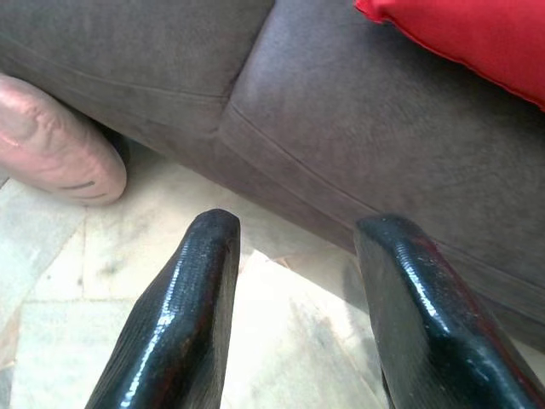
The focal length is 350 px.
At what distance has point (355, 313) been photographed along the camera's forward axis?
25.94 inches

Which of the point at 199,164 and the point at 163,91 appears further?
the point at 199,164

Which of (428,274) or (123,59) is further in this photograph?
(123,59)

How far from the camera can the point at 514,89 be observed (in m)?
0.23

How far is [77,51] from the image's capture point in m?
0.42

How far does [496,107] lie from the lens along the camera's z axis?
0.27 meters

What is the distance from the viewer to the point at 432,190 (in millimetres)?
297

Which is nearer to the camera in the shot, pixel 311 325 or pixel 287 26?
pixel 287 26

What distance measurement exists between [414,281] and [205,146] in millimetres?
380

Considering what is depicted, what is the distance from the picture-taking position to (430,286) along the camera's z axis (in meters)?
0.06

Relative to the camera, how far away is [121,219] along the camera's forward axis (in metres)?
0.80

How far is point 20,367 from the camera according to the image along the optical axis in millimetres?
697

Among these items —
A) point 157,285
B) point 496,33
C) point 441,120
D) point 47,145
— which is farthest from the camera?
point 47,145

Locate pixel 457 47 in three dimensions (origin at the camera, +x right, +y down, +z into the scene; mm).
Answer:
(124, -107, 237)

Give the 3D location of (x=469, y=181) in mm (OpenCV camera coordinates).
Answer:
(158, -16, 283)

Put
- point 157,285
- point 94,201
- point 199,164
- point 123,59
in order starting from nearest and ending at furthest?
point 157,285
point 123,59
point 199,164
point 94,201

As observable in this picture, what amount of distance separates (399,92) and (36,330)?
83.8 cm

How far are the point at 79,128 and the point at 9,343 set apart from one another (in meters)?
0.50

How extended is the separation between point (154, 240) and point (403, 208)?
60.5cm

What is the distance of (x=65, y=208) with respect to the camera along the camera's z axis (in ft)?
2.72

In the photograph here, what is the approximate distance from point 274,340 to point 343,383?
146mm

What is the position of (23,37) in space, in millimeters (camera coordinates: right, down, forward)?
(-342, -220, 456)

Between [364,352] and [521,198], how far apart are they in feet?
1.51
